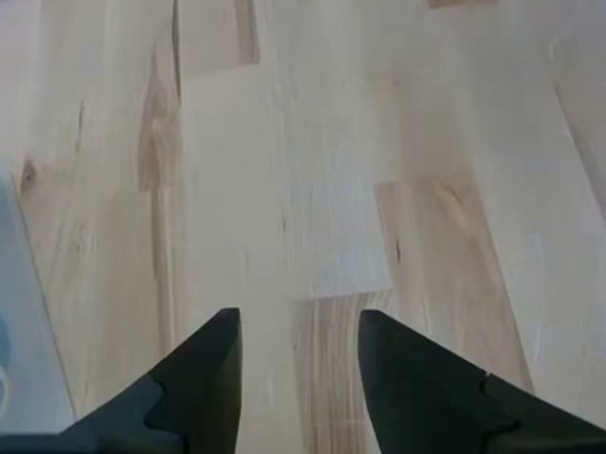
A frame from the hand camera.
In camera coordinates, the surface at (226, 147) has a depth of 0.244 m.
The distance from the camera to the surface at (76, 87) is 0.269 m.
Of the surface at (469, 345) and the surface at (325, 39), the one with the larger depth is the surface at (325, 39).
